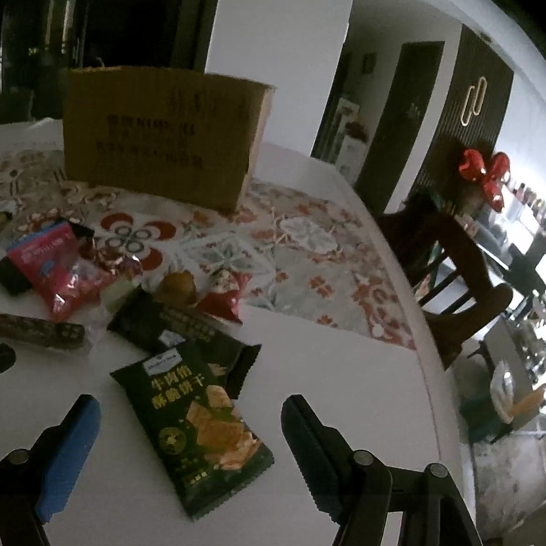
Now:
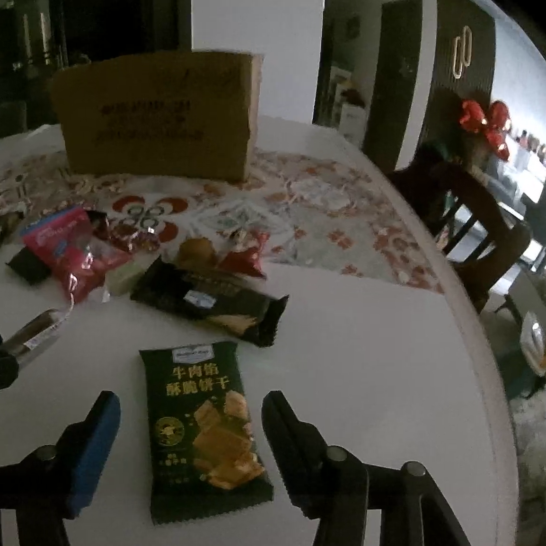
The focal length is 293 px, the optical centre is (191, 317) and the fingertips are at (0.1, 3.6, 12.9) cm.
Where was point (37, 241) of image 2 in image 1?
[22, 257]
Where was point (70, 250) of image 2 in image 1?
[55, 270]
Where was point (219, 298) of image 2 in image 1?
[193, 342]
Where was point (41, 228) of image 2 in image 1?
[27, 243]
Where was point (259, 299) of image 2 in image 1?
[231, 346]
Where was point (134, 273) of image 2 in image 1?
[115, 301]
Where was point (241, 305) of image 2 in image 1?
[213, 351]
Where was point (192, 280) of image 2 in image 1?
[169, 318]
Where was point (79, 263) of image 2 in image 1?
[64, 284]
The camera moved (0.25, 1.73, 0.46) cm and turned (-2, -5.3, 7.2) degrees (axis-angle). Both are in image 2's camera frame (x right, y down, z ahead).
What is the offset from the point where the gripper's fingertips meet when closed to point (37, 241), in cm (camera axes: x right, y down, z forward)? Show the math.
In image 1: (22, 257)
Lens distortion: too large to triangulate
Depth ≈ 19.4 cm
Right of the camera ≈ -11.7 cm
Down from the camera ≈ -5.8 cm
From the fingertips = (right, down, depth) - fingertips = (-11.7, -5.8, 19.4) - (0.1, 3.6, 12.9) = (-11.8, -9.4, 6.5) cm
Is that point where the fingertips would close? no
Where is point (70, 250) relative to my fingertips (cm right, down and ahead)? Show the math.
In image 1: (55, 270)
Lens distortion: too large to triangulate
Depth ≈ 18.7 cm
Right of the camera ≈ -8.4 cm
Down from the camera ≈ -4.7 cm
From the fingertips = (right, down, depth) - fingertips = (-8.4, -4.7, 18.7) - (0.1, 3.6, 12.9) = (-8.5, -8.3, 5.8) cm
Is that point where the fingertips would close? no
